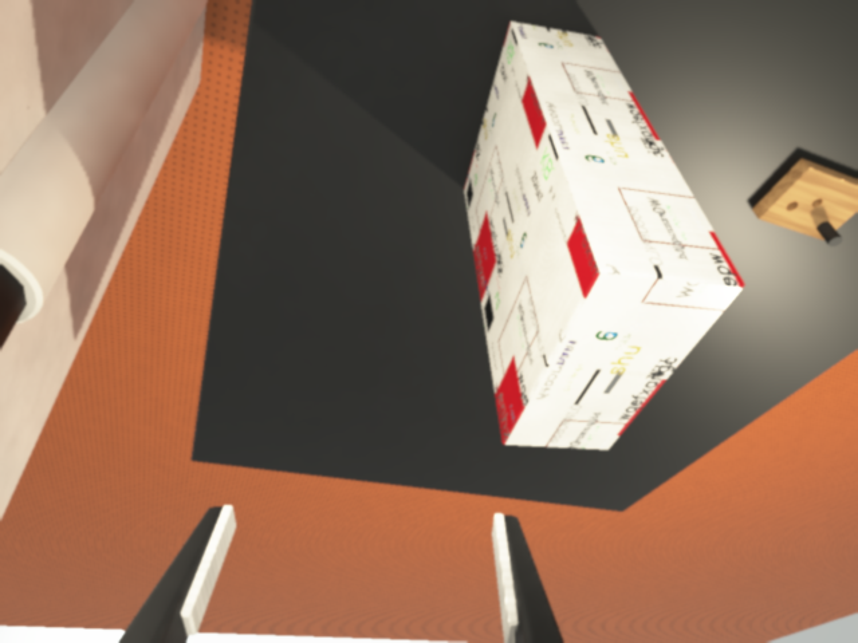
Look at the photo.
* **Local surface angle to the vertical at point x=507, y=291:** 0°
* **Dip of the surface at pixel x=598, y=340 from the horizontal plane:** 0°
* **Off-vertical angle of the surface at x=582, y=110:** 0°
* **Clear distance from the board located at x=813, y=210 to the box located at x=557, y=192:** 14.9 cm
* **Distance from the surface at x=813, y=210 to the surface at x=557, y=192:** 27.1 cm
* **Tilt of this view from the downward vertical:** 49°
